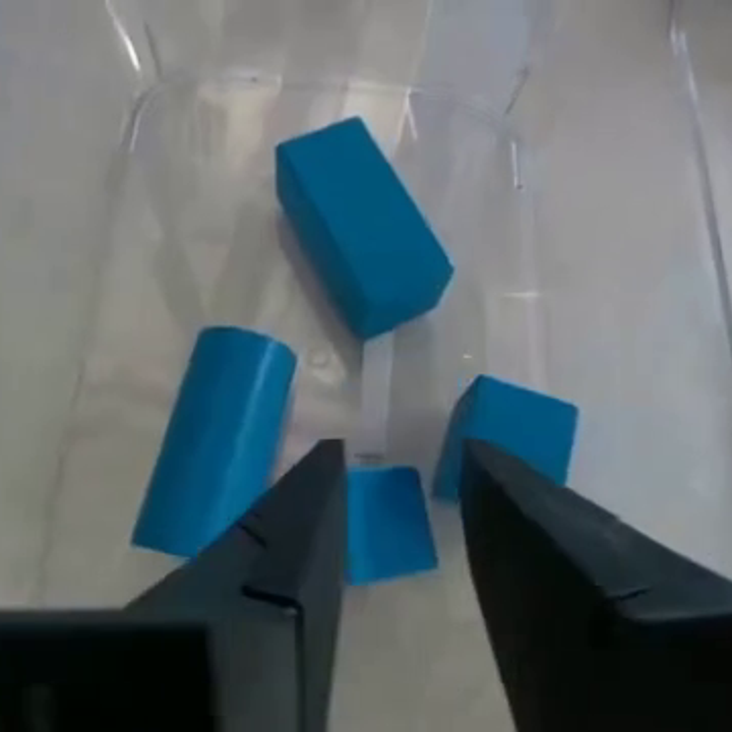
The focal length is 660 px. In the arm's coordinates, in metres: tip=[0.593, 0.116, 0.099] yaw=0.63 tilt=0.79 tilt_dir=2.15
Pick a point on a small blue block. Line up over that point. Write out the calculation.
Small blue block: pixel (387, 521)
Spot straight below the gripper: (387, 532)
Offset right in the picture: about 0.001 m
Offset up in the picture: about 0.003 m
Picture right, in the arm's axes = (cos(yaw), sin(yaw)) = (cos(0.63), sin(0.63)) = (0.808, 0.589)
Picture up, in the arm's axes = (-sin(yaw), cos(yaw)) = (-0.589, 0.808)
Move = offset right * picture right + offset up * picture up = 0.001 * (0.808, 0.589) + 0.003 * (-0.589, 0.808) = (-0.001, 0.003) m
Target = tip + move = (0.593, 0.116) + (-0.001, 0.003) = (0.592, 0.119) m
Distance to move = sqrt((-0.001)^2 + 0.003^2) = 0.003 m
Already lined up (within 0.02 m)? 0.003 < 0.02, so yes
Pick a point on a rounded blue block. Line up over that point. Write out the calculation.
Rounded blue block: pixel (214, 440)
Spot straight below the gripper: (387, 532)
Offset right in the picture: about -0.041 m
Offset up in the picture: about 0.019 m
Picture right, in the arm's axes = (cos(yaw), sin(yaw)) = (cos(0.63), sin(0.63)) = (0.808, 0.589)
Picture up, in the arm's axes = (-sin(yaw), cos(yaw)) = (-0.589, 0.808)
Move = offset right * picture right + offset up * picture up = -0.041 * (0.808, 0.589) + 0.019 * (-0.589, 0.808) = (-0.044, -0.009) m
Target = tip + move = (0.593, 0.116) + (-0.044, -0.009) = (0.549, 0.107) m
Distance to move = sqrt((-0.044)^2 + (-0.009)^2) = 0.045 m
Already lined up (within 0.02 m)? 0.045 >= 0.02, so no
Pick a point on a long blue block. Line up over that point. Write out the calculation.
Long blue block: pixel (360, 220)
Spot straight below the gripper: (387, 532)
Offset right in the picture: about -0.007 m
Offset up in the picture: about 0.083 m
Picture right, in the arm's axes = (cos(yaw), sin(yaw)) = (cos(0.63), sin(0.63)) = (0.808, 0.589)
Picture up, in the arm's axes = (-sin(yaw), cos(yaw)) = (-0.589, 0.808)
Move = offset right * picture right + offset up * picture up = -0.007 * (0.808, 0.589) + 0.083 * (-0.589, 0.808) = (-0.055, 0.063) m
Target = tip + move = (0.593, 0.116) + (-0.055, 0.063) = (0.538, 0.179) m
Distance to move = sqrt((-0.055)^2 + 0.063^2) = 0.084 m
Already lined up (within 0.02 m)? 0.084 >= 0.02, so no
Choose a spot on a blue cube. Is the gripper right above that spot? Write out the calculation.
Blue cube: pixel (517, 432)
Spot straight below the gripper: (387, 532)
Offset right in the picture: about 0.033 m
Offset up in the picture: about 0.024 m
Picture right, in the arm's axes = (cos(yaw), sin(yaw)) = (cos(0.63), sin(0.63)) = (0.808, 0.589)
Picture up, in the arm's axes = (-sin(yaw), cos(yaw)) = (-0.589, 0.808)
Move = offset right * picture right + offset up * picture up = 0.033 * (0.808, 0.589) + 0.024 * (-0.589, 0.808) = (0.013, 0.039) m
Target = tip + move = (0.593, 0.116) + (0.013, 0.039) = (0.606, 0.155) m
Distance to move = sqrt(0.013^2 + 0.039^2) = 0.041 m
Lined up (within 0.02 m)? 0.041 >= 0.02, so no
